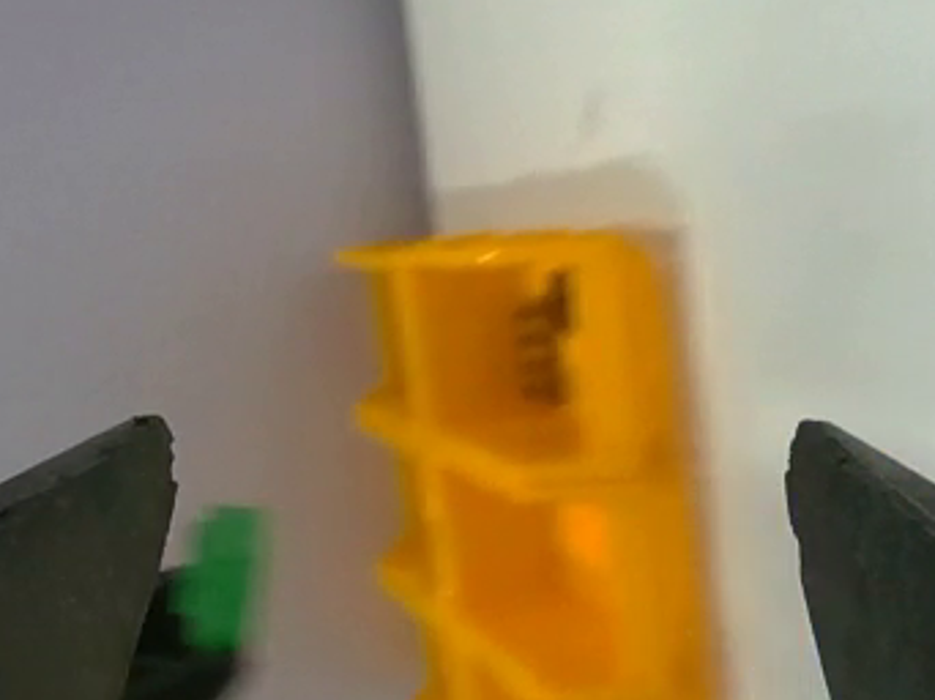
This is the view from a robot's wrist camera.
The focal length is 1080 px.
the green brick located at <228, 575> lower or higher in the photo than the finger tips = lower
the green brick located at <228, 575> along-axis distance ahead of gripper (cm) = 8
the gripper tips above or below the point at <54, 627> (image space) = above
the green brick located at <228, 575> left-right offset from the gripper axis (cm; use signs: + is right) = -9
